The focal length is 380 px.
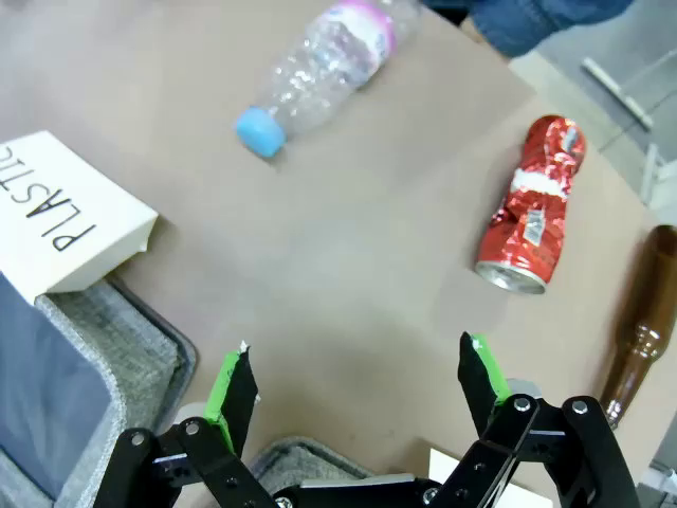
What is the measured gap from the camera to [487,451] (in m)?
0.077

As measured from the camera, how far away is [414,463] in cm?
24.5

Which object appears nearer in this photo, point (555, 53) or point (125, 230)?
point (125, 230)

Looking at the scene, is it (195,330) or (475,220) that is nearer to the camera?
(195,330)

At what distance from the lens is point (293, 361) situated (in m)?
0.244

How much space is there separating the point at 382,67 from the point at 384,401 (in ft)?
0.811

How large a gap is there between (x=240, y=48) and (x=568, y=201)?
0.294 metres

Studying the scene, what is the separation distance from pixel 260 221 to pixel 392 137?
0.368ft

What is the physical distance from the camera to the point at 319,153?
0.854 feet

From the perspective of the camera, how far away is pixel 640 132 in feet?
4.577

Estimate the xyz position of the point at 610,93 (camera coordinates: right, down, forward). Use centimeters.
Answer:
(128.5, -79.1, 137.0)

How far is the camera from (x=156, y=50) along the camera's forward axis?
25.5 centimetres

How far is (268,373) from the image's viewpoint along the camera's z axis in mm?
241

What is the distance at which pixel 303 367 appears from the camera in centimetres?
24.4

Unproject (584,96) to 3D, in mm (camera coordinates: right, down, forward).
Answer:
(1144, -765, 1420)

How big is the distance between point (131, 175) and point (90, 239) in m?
0.090

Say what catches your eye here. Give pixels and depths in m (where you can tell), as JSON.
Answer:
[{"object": "clear plastic bottle", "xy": [329, 58]}, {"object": "brown bottle", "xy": [637, 316], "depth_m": 0.250}, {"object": "red can", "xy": [529, 206], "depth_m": 0.231}]

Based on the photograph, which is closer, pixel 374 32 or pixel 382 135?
pixel 374 32
